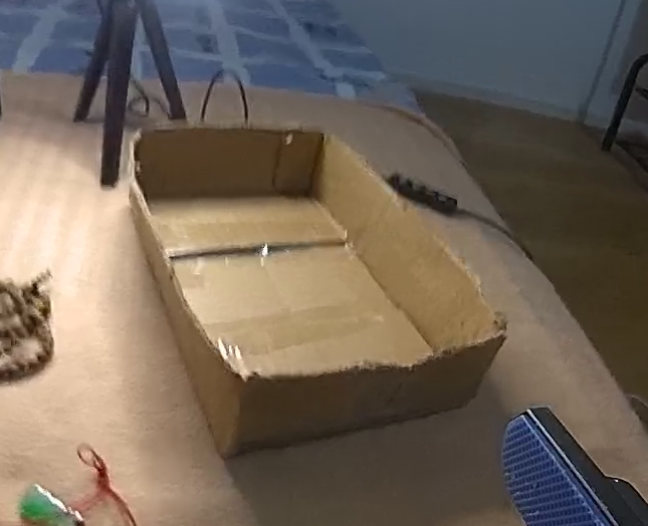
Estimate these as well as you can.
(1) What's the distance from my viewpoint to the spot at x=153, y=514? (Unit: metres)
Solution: Around 0.267 m.
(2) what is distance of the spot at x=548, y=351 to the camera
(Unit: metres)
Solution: Estimated at 0.444 m.
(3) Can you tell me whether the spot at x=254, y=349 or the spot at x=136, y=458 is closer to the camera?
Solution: Closer: the spot at x=136, y=458
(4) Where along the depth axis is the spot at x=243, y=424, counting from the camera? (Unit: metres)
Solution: Maybe 0.284 m.
